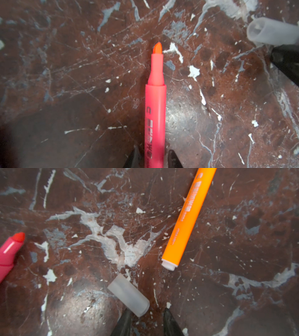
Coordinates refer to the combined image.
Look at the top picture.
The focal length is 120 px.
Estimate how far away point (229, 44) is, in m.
0.099
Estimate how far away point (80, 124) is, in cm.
8.7
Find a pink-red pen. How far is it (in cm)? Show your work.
Position in the image: (154, 111)
Edge pixels: (144, 119), (165, 119)
Apparent span = 165 - 144 = 21 px
Actual span ~ 1.5 cm
Depth = focal length * actual span / apparent span = 120 * 1.5 / 21 = 8.6 cm
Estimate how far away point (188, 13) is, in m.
0.089
